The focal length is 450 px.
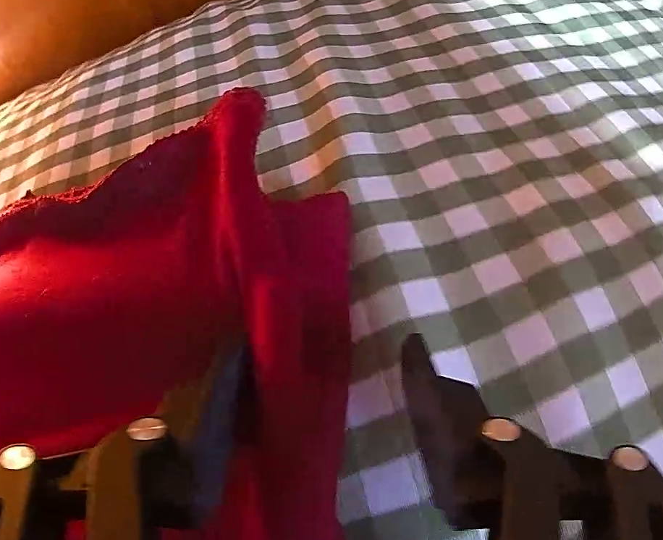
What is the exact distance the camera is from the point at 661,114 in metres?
0.193

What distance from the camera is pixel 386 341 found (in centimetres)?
14.8

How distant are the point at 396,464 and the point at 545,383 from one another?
5.4 centimetres

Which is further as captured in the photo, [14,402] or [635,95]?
[635,95]

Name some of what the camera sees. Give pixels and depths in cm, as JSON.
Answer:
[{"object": "checked cover", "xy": [615, 188], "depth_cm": 17.0}]

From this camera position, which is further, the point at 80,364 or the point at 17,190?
the point at 17,190

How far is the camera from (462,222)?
6.81 inches

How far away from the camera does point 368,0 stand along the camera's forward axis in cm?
29.1

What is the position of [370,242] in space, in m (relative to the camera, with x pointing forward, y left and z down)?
(0.173, -0.015, -0.010)

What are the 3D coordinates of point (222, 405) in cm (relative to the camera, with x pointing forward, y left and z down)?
(9.2, 2.3, 2.9)

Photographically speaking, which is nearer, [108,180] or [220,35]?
[108,180]

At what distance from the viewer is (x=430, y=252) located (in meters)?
0.167

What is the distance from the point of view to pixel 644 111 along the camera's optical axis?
196mm

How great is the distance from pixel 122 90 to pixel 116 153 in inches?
3.01

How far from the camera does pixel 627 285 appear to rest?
144mm

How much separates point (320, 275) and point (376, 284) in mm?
22

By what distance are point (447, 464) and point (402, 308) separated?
85 mm

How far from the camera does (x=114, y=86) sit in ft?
0.919
